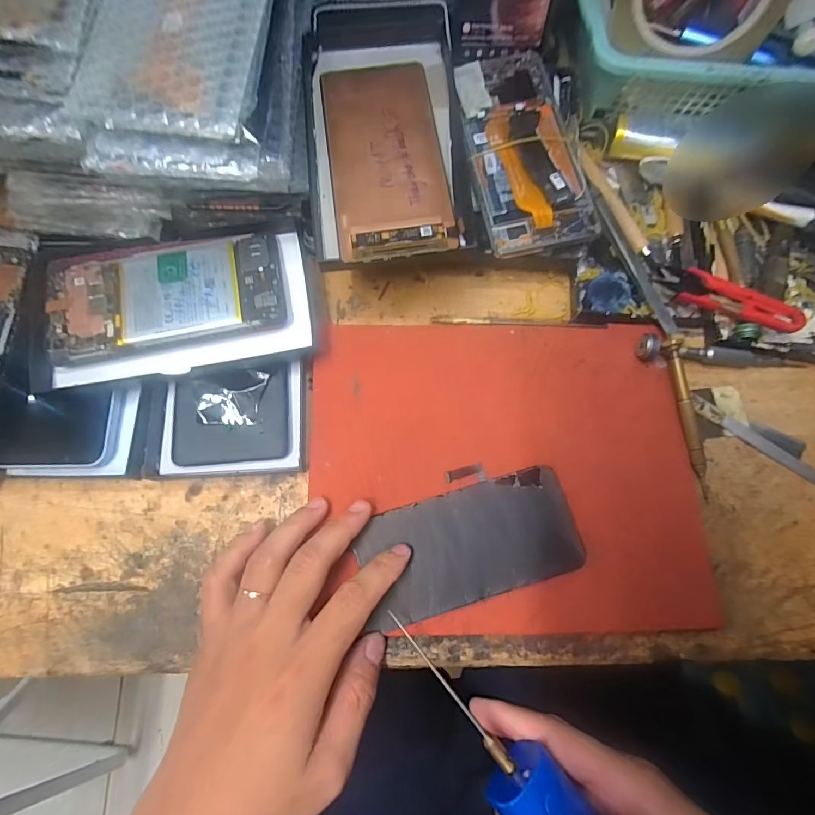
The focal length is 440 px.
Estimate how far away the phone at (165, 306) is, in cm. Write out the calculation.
Edges: (45, 312), (282, 275)
Actual span across the view ≈ 16.1 cm
Apparent span = √((282 − 45)² + (312 − 275)²) = 240 px
Distance from the camera = focal length × actual span ÷ apparent span = 440 × 16.1 ÷ 240 = 29.5 cm
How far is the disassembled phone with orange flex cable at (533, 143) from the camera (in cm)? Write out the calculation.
Edges: (491, 58), (545, 251)
Actual span across the view ≈ 14.2 cm
Apparent span = √((545 − 491)² + (251 − 58)²) = 200 px
Distance from the camera = focal length × actual span ÷ apparent span = 440 × 14.2 ÷ 200 = 31.2 cm
